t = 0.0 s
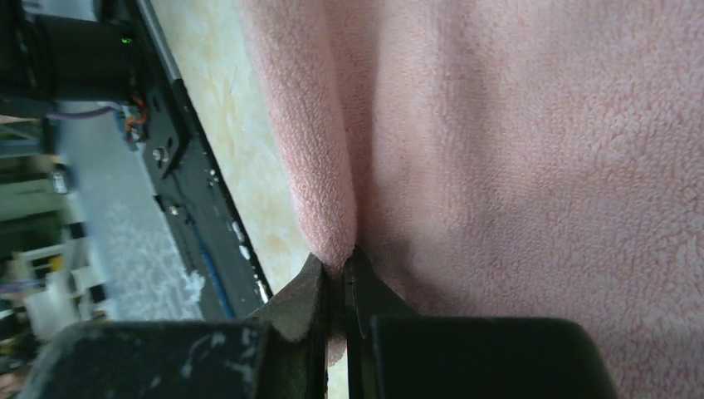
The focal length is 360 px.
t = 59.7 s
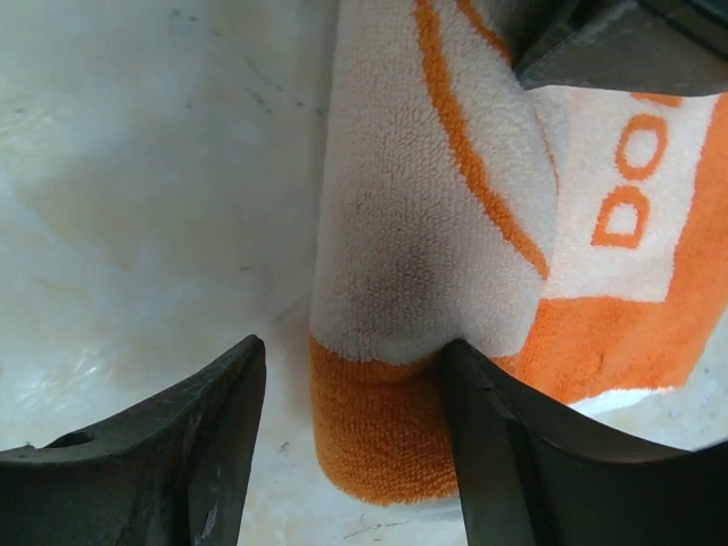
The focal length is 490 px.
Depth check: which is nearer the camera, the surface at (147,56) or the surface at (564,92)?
the surface at (147,56)

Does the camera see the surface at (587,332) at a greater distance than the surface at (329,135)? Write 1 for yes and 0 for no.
1

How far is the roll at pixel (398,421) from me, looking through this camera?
approximately 0.137 m

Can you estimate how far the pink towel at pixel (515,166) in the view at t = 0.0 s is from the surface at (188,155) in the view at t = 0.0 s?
approximately 0.257 m

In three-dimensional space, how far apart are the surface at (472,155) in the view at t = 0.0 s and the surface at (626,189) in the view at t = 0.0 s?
approximately 0.039 m

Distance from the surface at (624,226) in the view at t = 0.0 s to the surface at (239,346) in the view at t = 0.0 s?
approximately 0.095 m

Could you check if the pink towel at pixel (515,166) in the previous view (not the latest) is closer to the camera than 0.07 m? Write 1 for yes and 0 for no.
0

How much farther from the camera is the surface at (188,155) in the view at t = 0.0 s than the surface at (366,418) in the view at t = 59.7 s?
0.149 m

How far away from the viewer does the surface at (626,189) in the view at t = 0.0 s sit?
approximately 0.085 m

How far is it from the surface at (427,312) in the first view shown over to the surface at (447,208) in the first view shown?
approximately 0.042 m

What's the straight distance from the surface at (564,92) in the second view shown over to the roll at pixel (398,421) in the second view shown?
approximately 0.112 m

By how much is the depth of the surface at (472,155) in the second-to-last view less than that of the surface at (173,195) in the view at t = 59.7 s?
0.024 m

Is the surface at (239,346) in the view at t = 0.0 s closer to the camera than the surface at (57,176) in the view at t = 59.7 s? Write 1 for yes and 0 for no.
1

